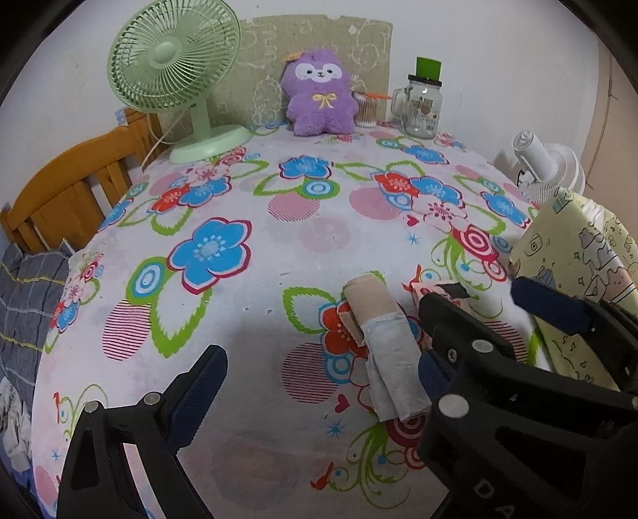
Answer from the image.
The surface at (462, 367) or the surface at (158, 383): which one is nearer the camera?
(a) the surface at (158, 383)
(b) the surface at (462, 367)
b
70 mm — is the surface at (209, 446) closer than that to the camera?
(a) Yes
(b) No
b
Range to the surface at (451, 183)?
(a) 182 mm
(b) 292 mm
b
